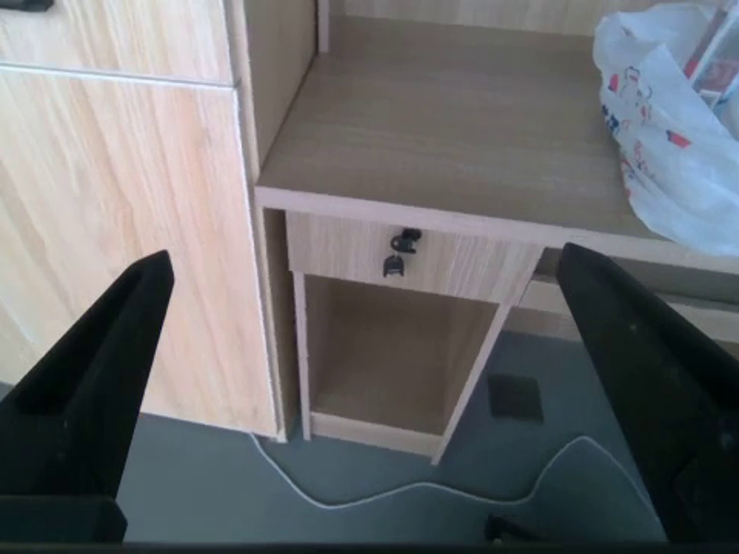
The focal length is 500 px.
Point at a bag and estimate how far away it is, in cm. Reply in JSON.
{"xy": [713, 171], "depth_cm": 43.4}
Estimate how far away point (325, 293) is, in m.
0.877
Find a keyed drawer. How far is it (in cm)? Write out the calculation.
Pixel: (478, 268)
Opposite edges: (287, 242), (530, 275)
Apparent size = √((530 - 287)² + (275 - 242)²) = 245 px
Real size ≈ 28.1 cm
Depth = focal length · real size / apparent size = 500 · 28.1 / 245 = 57.3 cm
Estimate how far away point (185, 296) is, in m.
0.714
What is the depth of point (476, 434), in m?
1.073
